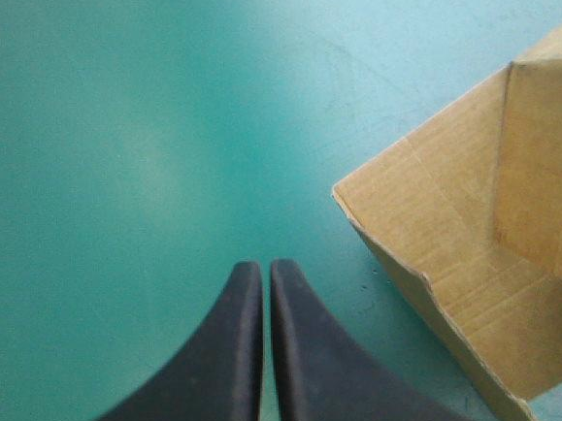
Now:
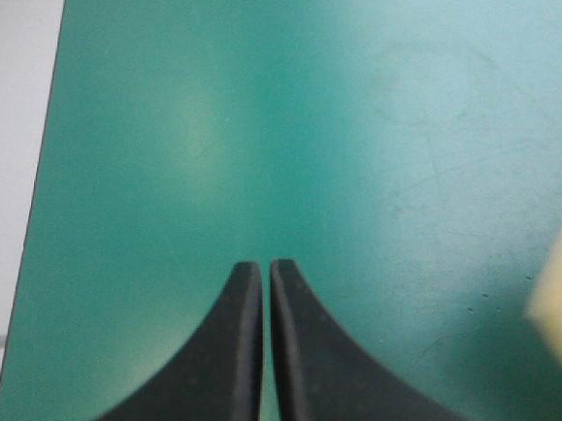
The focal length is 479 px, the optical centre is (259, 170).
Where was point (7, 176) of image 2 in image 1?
out of view
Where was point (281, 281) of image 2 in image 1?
on the gripper
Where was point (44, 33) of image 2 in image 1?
out of view
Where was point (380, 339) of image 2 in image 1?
hidden
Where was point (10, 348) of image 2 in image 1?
out of view
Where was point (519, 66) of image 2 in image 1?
[370, 51]
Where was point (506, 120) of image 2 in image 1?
[366, 104]
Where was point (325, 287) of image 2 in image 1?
hidden
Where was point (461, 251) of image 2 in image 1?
[348, 234]
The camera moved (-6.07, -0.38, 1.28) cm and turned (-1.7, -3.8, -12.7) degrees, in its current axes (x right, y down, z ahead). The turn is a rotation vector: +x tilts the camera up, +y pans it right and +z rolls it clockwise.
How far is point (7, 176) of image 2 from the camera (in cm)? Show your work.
In image 1: out of view, so can't triangulate
Estimated depth ≈ 45.3 cm
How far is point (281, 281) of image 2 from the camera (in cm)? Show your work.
In image 1: it moves with the camera, so can't triangulate
Estimated depth ≈ 10.2 cm
